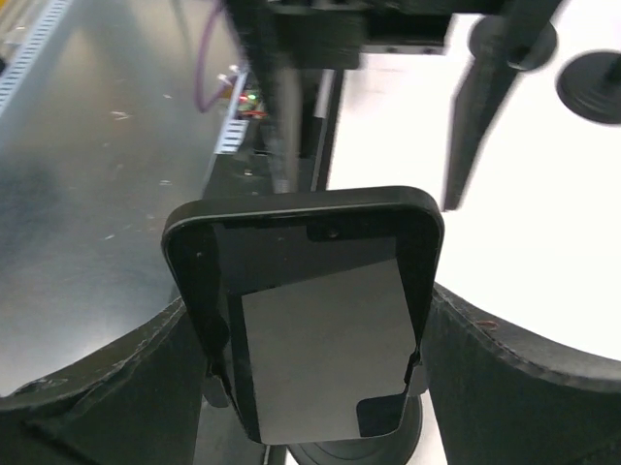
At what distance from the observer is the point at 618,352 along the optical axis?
368mm

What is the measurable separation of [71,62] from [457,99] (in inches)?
24.88

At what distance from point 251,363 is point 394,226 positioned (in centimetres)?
6.4

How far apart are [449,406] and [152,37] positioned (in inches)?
26.70

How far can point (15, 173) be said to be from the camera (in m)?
0.531

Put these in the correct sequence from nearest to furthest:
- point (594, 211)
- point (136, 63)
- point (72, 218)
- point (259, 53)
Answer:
point (259, 53), point (594, 211), point (72, 218), point (136, 63)

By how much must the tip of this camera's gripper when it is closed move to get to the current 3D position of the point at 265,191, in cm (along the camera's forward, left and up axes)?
(33.1, 5.2, 6.6)

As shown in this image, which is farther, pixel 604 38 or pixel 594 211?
pixel 604 38

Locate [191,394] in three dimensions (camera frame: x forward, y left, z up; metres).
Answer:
(0.114, 0.032, -0.044)

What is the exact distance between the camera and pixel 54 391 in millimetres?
63

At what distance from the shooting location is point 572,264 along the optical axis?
409mm

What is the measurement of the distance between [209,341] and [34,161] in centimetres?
54.2

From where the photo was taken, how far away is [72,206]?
1.633ft

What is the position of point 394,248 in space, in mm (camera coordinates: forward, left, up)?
(105, -21, -4)

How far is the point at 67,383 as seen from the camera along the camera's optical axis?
0.224 feet

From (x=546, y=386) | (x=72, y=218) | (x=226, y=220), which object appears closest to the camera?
(x=546, y=386)

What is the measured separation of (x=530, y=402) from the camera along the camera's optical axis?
0.262 ft

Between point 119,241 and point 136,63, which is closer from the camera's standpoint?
point 119,241

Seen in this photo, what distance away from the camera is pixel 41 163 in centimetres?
53.5

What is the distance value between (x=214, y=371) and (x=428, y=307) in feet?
0.225

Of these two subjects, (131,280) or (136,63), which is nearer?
(131,280)

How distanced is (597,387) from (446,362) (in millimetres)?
56

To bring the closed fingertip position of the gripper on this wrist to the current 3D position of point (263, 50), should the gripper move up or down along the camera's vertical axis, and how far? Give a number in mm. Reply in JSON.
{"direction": "up", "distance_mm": 96}

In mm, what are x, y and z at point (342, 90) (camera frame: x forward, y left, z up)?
(546, -41, 185)

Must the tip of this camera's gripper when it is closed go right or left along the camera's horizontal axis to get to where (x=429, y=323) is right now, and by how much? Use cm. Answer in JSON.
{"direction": "right", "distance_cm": 3.7}

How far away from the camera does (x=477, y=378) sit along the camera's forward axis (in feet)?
0.329

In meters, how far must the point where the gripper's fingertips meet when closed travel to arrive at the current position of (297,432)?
0.057
